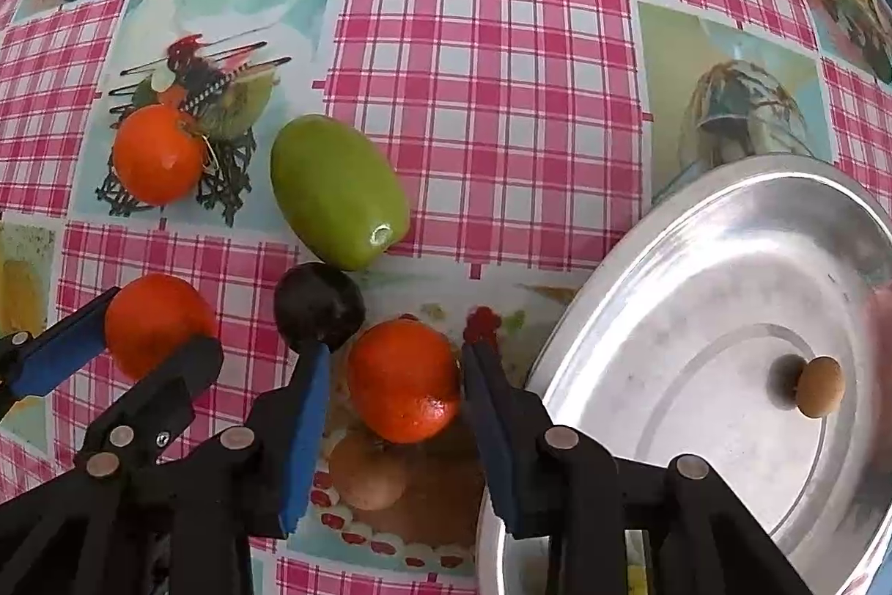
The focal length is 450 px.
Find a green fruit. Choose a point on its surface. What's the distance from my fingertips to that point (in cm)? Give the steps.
Where the fingertips would meet: at (396, 363), depth: about 12.9 cm
Green fruit: at (340, 196), depth: about 12.8 cm
Ahead = object depth - fingertip depth = 12.8 - 12.9 = -0.1 cm
Right of the fingertips: about -1.6 cm
Down from the fingertips: about -4.9 cm
Distance = sqrt(ahead^2 + right^2 + down^2) = sqrt((-0.1)^2 + (-1.6)^2 + (-4.9)^2) = 5.2 cm
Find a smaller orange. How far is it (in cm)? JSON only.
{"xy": [157, 312], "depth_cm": 13.1}
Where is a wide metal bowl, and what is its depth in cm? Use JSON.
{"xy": [771, 265], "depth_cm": 13.5}
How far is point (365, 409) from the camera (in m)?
0.125
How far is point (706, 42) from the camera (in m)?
0.151
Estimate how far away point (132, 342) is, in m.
0.128
